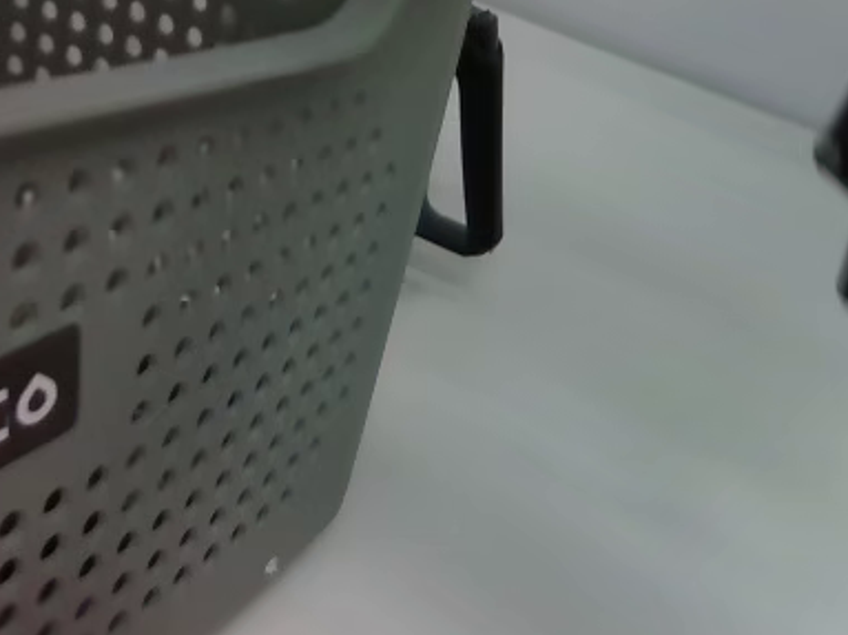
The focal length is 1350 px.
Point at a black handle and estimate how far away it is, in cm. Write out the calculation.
Location: (479, 63)
Endpoints: (454, 253), (504, 51)
Apparent span = √((504 − 454)² + (253 − 51)²) = 208 px
True span ≈ 7.8 cm
Distance from the camera = focal length × true span ÷ apparent span = 1350 × 7.8 ÷ 208 = 50.6 cm
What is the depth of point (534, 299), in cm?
55.5
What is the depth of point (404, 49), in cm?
28.8
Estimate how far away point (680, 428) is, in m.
0.50
